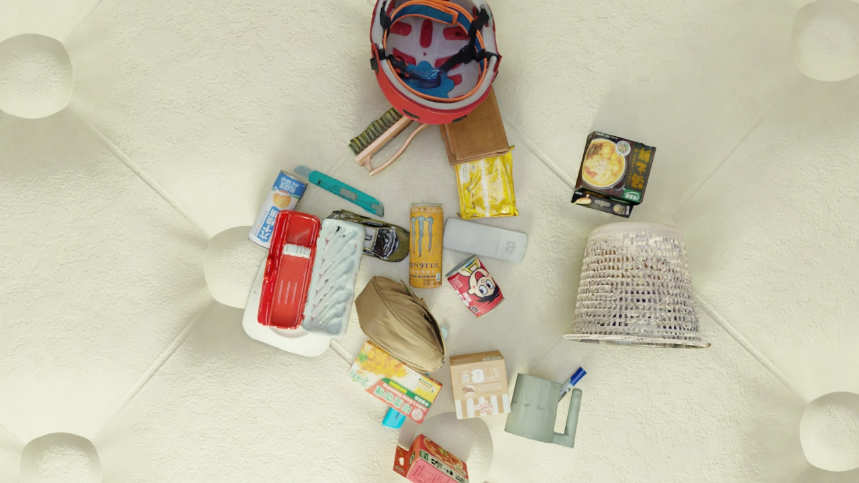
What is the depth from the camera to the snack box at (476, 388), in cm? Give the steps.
Edge pixels: (475, 353), (483, 416)
Real span parallel to the image plane ≈ 11.1 cm
Span in pixels = √((483 - 475)² + (416 - 353)²) = 64 px
Focal length ≈ 620 px
Depth = focal length · real span / span in pixels = 620 · 11.1 / 64 = 107.5 cm
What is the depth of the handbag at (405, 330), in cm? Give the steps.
Edge pixels: (359, 293), (444, 358)
Real span parallel to the image plane ≈ 17.5 cm
Span in pixels = √((444 - 359)² + (358 - 293)²) = 107 px
Depth = focal length · real span / span in pixels = 620 · 17.5 / 107 = 101.4 cm
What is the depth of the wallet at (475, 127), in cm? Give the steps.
Edge pixels: (491, 87), (508, 151)
Real span parallel to the image plane ≈ 11.3 cm
Span in pixels = √((508 - 491)² + (151 - 87)²) = 66 px
Depth = focal length · real span / span in pixels = 620 · 11.3 / 66 = 106.2 cm
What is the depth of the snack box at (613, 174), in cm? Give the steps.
Edge pixels: (623, 138), (604, 212)
Real span parallel to the image plane ≈ 13.4 cm
Span in pixels = √((623 - 604)² + (212 - 138)²) = 76 px
Depth = focal length · real span / span in pixels = 620 · 13.4 / 76 = 109.3 cm
